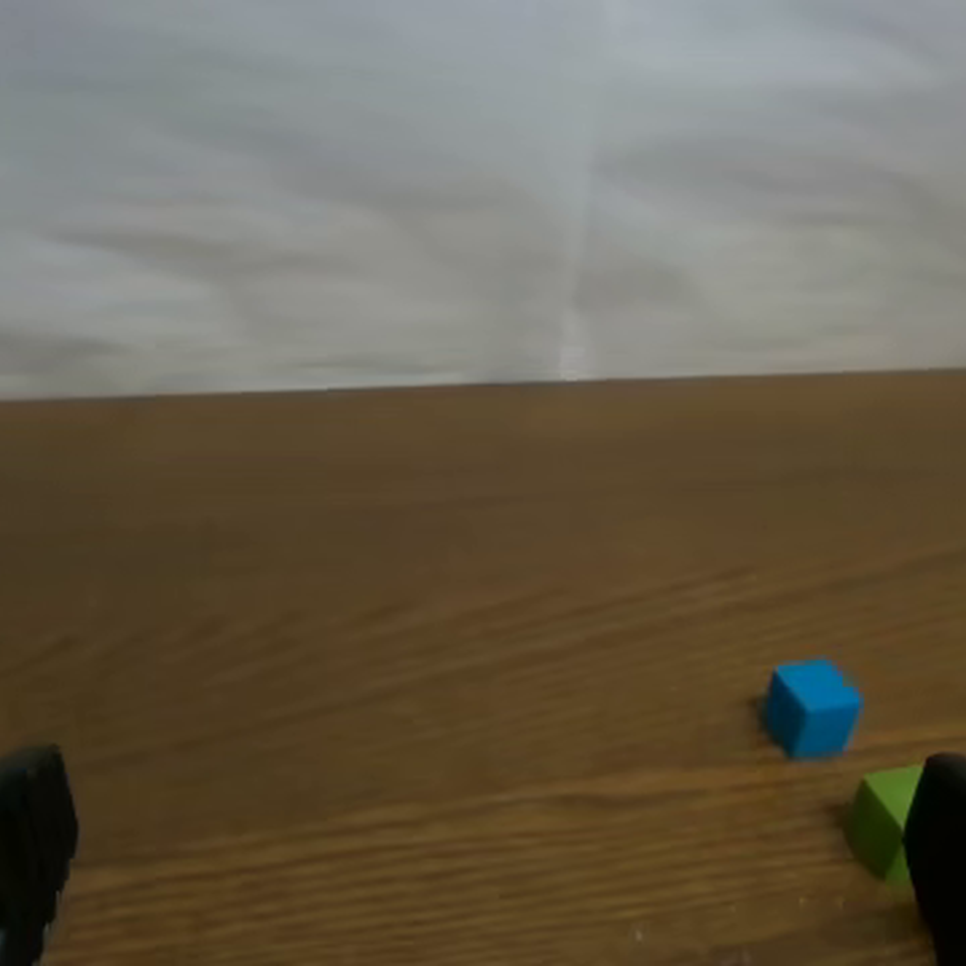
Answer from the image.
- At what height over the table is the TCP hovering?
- The drop is 17.7 centimetres.
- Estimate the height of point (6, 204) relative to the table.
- It's 12.8 centimetres up.
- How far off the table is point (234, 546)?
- It's 0.0 centimetres up.
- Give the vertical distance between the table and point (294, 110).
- Its height is 18.8 centimetres.
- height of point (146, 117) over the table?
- It's 18.1 centimetres up.
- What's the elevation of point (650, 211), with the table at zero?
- Its height is 13.2 centimetres.
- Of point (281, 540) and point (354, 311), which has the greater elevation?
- Point (354, 311) is higher.
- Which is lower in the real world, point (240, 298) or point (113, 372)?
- Point (113, 372) is lower.
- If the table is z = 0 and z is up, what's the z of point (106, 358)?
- Its height is 2.6 centimetres.
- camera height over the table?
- The camera is at 25.5 centimetres.
